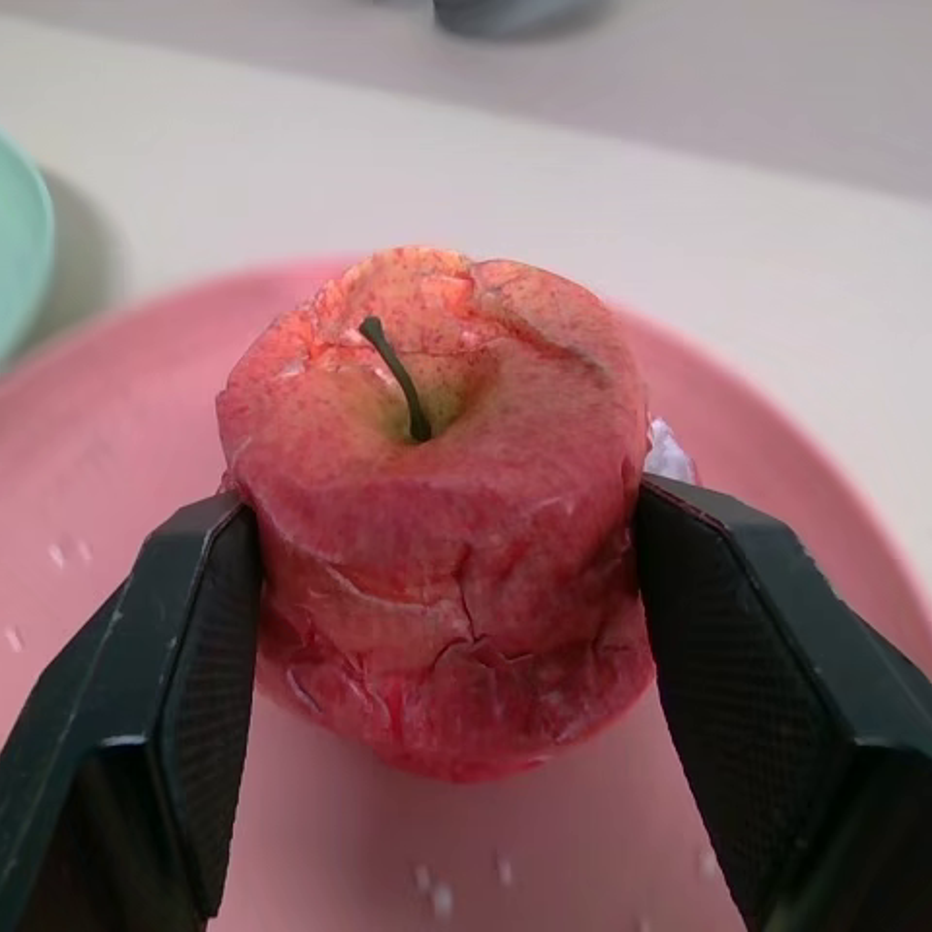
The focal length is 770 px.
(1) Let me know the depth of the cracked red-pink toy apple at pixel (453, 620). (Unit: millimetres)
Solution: That's 87 mm.
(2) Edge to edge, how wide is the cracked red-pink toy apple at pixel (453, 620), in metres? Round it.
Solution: roughly 0.05 m
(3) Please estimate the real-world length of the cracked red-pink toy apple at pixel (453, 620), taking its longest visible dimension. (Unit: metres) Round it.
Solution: It's about 0.07 m long.
